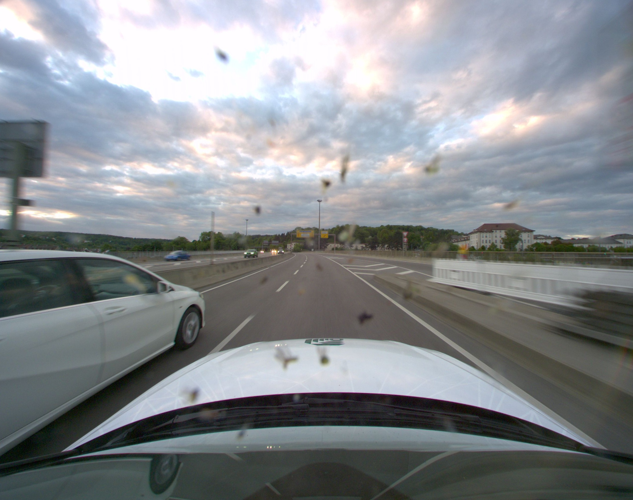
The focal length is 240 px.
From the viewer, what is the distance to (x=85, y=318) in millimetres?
2158

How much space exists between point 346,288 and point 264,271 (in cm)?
978

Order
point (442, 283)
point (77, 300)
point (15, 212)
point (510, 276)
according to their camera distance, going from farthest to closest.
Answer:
point (15, 212) → point (442, 283) → point (510, 276) → point (77, 300)

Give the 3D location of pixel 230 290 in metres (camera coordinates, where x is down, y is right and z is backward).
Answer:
(1.61, -3.51, -9.22)

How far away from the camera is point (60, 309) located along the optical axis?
2.13 m

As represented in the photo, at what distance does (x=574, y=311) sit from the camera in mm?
3170

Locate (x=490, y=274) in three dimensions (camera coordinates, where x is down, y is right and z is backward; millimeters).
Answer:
(769, 5184, -7259)

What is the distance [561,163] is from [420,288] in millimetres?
4852

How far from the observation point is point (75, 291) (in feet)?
7.10

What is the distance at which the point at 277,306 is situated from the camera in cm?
653

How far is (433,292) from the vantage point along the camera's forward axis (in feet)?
21.3

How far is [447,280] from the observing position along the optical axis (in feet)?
29.3

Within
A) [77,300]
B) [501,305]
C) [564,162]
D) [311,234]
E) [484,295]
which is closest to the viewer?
[77,300]

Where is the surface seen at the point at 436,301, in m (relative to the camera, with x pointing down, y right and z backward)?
(1.21, 2.64, -5.43)

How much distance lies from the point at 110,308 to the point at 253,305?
14.4ft

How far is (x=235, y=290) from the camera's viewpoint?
367 inches

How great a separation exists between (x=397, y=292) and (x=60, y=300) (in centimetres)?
779

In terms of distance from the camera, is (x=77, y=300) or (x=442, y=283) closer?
(x=77, y=300)

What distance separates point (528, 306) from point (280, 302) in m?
5.94

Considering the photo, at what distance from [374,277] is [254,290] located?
5.66m

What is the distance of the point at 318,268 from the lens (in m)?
19.5

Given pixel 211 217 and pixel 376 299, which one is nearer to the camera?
pixel 376 299

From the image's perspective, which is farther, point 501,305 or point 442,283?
point 442,283
